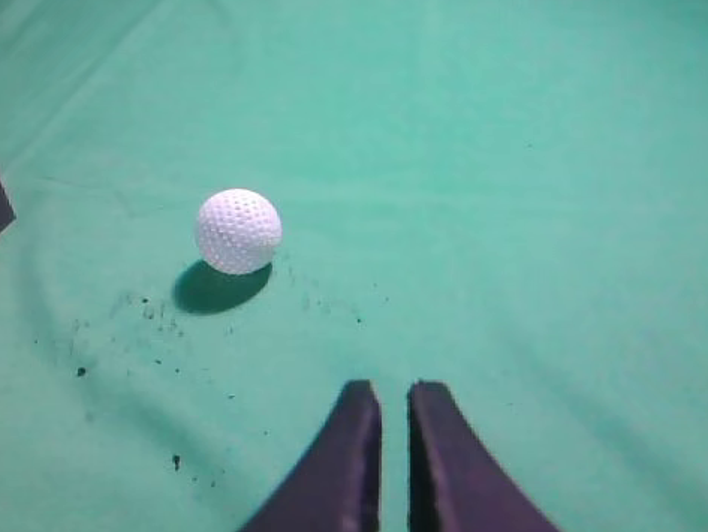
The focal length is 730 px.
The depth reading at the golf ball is 32.4 cm.
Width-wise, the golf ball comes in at 3.8 cm.
